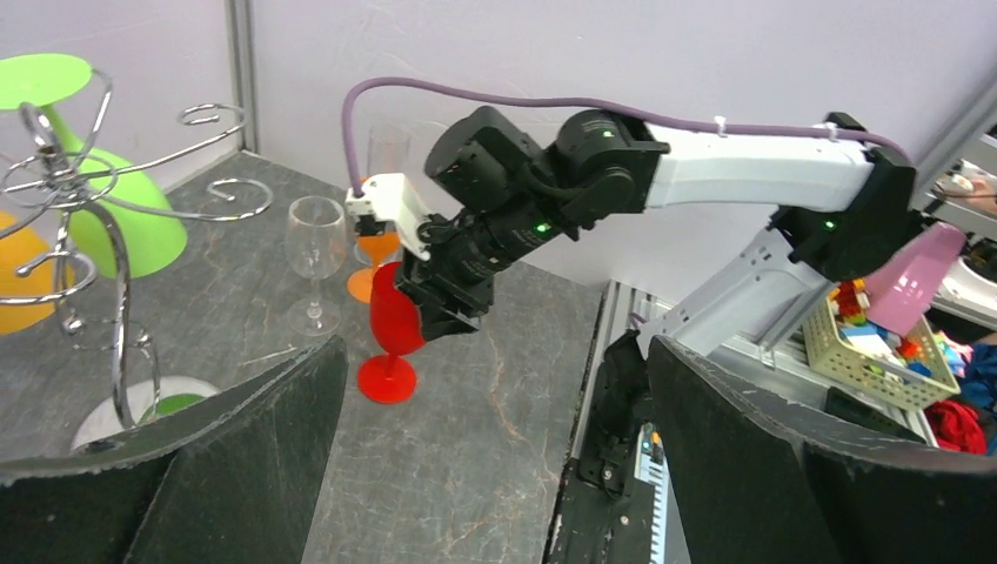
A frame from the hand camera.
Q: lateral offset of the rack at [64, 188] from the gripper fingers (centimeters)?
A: Left 27.6 cm.
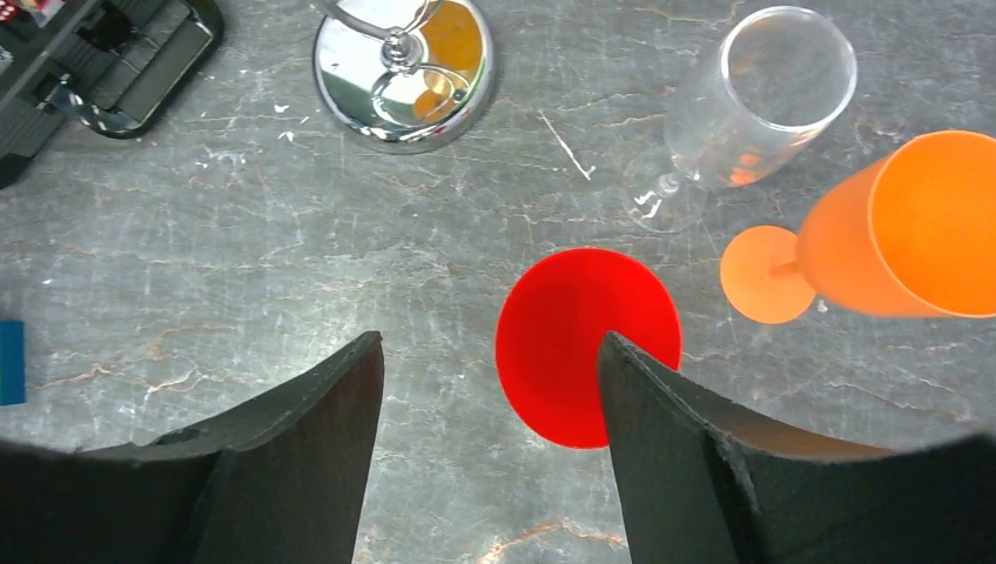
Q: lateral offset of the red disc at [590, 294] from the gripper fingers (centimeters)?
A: Right 4.4 cm.
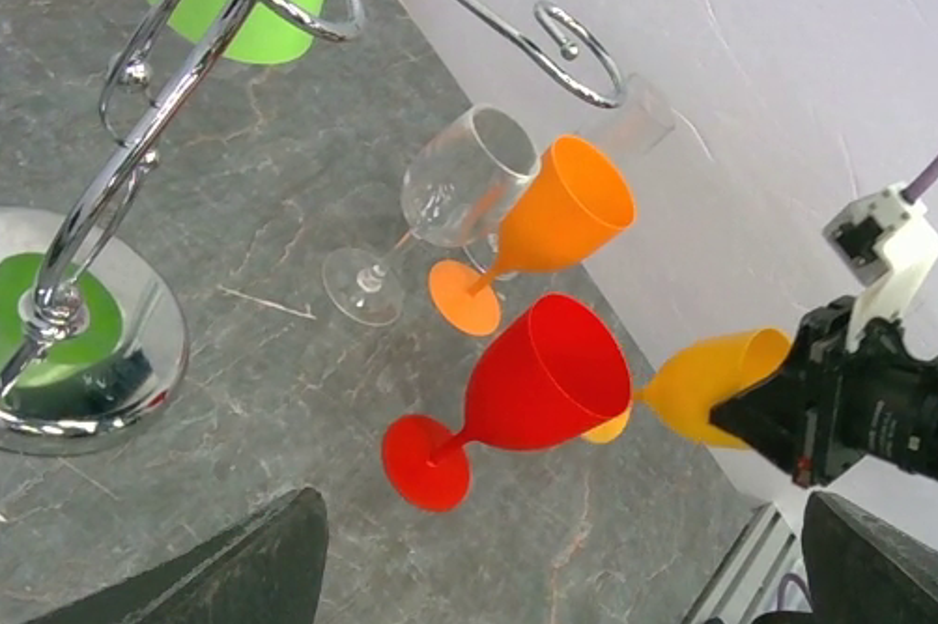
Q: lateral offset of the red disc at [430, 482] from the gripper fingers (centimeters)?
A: Left 10.2 cm.
